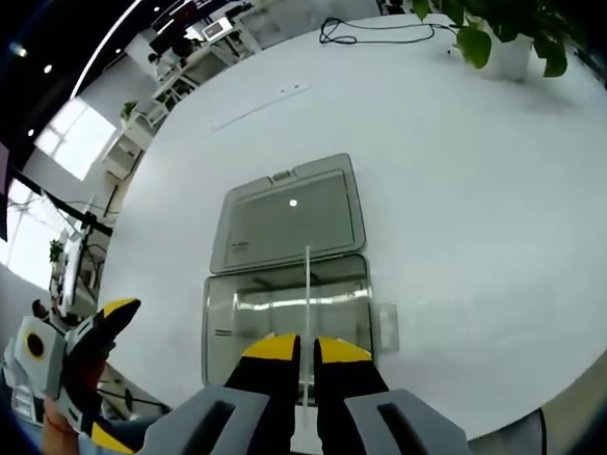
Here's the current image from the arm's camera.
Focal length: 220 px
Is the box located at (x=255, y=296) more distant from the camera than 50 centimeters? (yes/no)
no
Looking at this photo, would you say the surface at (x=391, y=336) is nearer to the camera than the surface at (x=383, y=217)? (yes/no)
yes
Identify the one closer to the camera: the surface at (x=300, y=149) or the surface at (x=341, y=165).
the surface at (x=341, y=165)
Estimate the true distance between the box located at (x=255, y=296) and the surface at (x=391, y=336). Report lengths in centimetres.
approximately 15 centimeters
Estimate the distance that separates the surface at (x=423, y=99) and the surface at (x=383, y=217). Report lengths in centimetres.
approximately 22 centimeters
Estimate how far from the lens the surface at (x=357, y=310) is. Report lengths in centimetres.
approximately 18 centimeters
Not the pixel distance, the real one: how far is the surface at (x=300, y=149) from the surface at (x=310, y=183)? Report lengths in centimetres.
approximately 9 centimeters
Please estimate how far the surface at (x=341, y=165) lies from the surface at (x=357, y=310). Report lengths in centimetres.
approximately 15 centimeters
